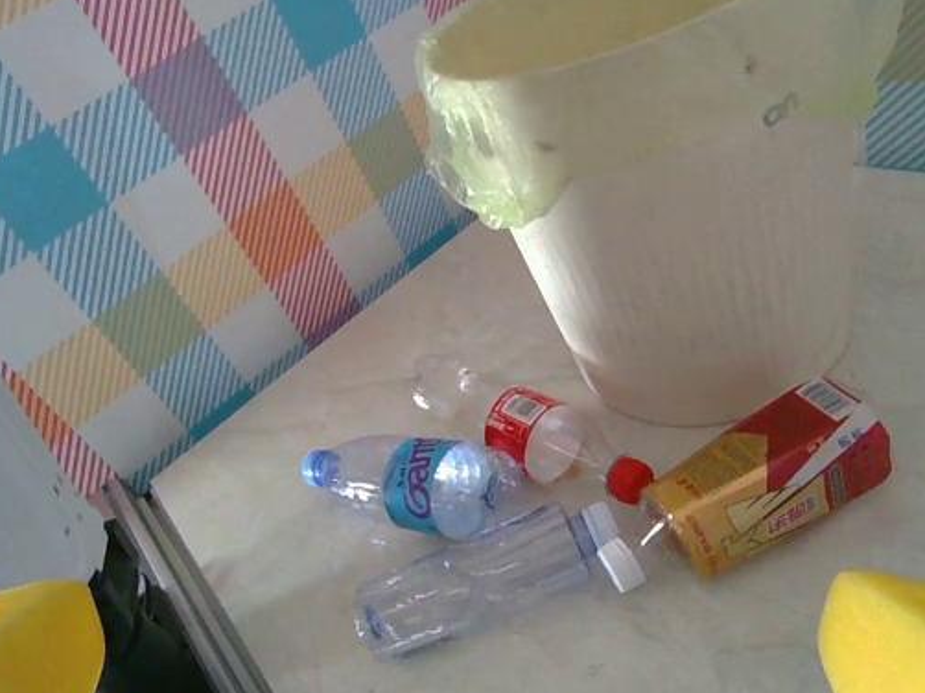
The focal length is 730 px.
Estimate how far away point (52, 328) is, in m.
0.728
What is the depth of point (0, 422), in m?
0.406
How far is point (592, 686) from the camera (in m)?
0.429
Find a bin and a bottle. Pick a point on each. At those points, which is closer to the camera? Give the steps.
Bin: at (653, 118), depth ≈ 37.1 cm
Bottle: at (465, 587), depth ≈ 49.0 cm
Depths: 37.1 < 49.0
Answer: bin
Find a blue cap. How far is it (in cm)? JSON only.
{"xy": [317, 467], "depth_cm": 61.5}
